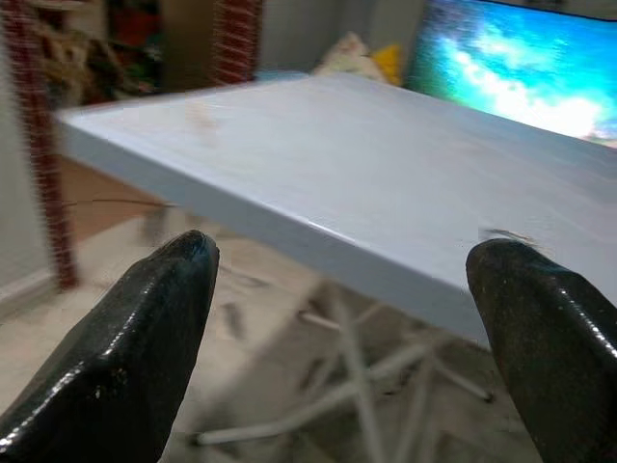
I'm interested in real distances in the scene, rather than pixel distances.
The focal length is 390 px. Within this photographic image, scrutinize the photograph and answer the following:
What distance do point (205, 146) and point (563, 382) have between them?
1.273ft

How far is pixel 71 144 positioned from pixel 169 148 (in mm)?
120

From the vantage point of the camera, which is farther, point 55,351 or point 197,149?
point 197,149

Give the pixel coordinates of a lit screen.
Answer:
(521, 77)

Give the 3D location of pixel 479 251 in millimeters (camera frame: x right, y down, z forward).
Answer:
(43, 5, 98)

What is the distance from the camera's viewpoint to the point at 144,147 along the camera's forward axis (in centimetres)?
38.8

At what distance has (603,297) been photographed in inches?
2.68

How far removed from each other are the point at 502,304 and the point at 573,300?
18 mm

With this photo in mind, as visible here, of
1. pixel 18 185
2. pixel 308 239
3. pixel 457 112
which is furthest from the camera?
pixel 18 185

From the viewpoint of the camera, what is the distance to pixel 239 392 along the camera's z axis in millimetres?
984

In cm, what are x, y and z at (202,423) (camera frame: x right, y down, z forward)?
(-23.6, 44.2, 89.8)

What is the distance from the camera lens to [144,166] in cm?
38.7

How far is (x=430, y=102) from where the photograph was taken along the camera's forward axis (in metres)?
0.82

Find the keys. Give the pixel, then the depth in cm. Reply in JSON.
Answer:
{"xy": [497, 231], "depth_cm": 34.4}

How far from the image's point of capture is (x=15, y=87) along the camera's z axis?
885 mm

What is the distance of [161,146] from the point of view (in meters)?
0.39

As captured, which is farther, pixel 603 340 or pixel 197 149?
pixel 197 149

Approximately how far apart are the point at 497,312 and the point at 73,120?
0.46 m

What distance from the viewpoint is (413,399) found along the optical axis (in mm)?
1040
